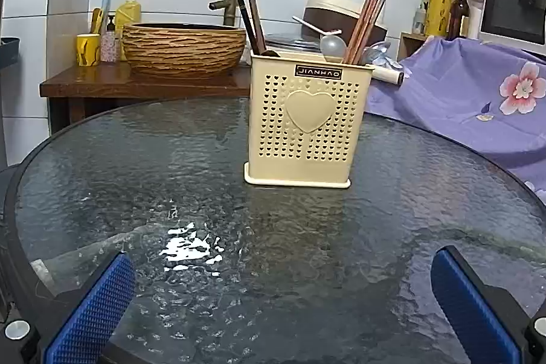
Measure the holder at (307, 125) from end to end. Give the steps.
Real size ≈ 13.1 cm
Opposite edges: (250, 117), (360, 125)
Size in pixels = √((360 − 250)² + (125 − 117)²) = 110 px
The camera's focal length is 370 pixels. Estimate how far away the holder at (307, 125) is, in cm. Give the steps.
Depth = focal length × real size / size in pixels = 370 × 13.1 / 110 = 44.1 cm
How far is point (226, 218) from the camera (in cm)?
37.7
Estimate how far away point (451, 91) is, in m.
1.065
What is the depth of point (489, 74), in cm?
99.4
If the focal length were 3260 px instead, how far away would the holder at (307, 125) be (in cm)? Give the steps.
Depth = focal length × real size / size in pixels = 3260 × 13.1 / 110 = 388.2 cm
